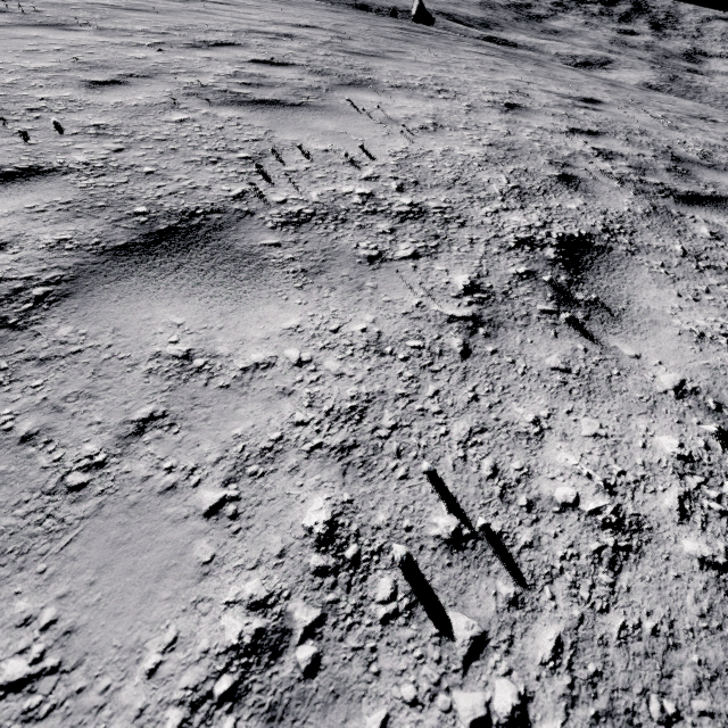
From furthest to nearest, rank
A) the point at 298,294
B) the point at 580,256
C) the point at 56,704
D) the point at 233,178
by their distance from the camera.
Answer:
the point at 233,178 > the point at 580,256 > the point at 298,294 > the point at 56,704

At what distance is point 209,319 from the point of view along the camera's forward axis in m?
1.42

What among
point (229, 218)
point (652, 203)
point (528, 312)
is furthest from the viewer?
point (652, 203)

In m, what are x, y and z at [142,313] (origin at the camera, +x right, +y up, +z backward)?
(-0.85, 0.19, -1.40)

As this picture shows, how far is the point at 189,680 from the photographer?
0.72 m

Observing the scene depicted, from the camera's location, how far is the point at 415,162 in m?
2.86

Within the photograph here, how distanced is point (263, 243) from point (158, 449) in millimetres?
1153

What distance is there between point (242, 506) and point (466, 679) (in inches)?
25.3

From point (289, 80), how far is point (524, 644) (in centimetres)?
538

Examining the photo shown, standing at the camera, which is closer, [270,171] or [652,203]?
[270,171]

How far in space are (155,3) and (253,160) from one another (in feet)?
28.5

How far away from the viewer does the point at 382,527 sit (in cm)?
97

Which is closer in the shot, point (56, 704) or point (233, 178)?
point (56, 704)

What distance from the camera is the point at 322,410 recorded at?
120 centimetres

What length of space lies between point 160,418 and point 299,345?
0.52m

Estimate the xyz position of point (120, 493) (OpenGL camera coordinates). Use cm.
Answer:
(-63, -34, -95)

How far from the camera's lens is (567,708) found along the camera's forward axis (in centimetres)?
76

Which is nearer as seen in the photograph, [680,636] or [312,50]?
[680,636]

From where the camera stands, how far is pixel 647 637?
2.85 feet

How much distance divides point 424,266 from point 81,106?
302 cm

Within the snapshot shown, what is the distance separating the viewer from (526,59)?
12.7m

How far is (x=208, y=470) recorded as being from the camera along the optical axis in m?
1.01

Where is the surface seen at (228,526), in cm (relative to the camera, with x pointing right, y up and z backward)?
(-35, -41, -92)
